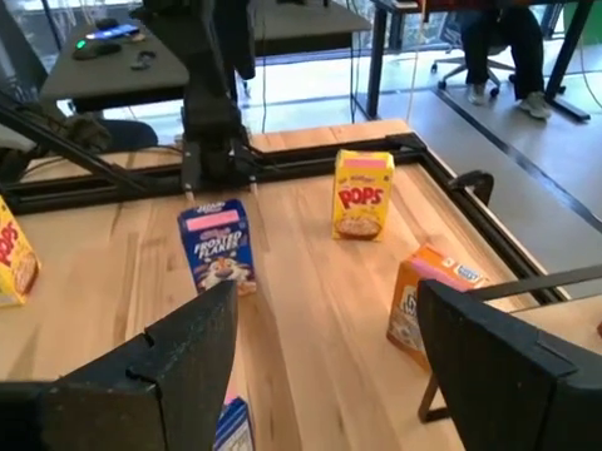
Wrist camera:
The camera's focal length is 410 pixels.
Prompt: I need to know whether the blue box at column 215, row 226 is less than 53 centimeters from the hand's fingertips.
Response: Yes

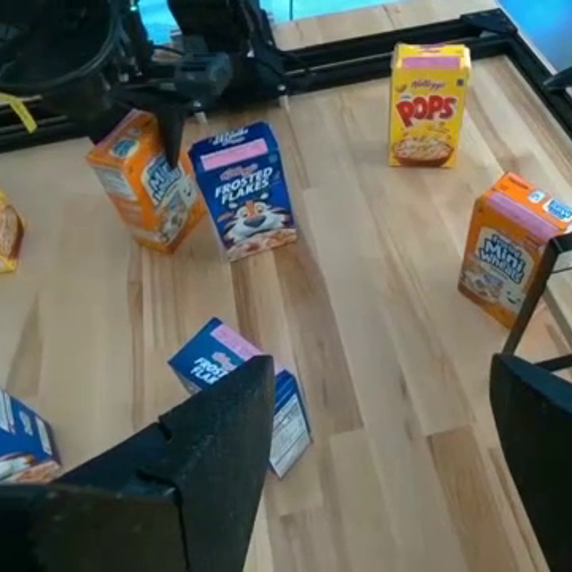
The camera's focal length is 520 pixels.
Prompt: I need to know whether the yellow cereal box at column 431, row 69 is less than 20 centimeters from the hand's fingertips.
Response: No

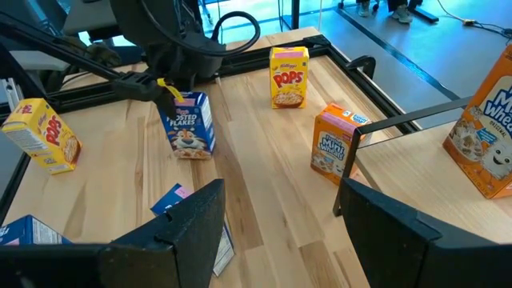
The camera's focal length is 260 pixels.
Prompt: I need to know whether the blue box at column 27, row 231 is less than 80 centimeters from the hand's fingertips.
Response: Yes

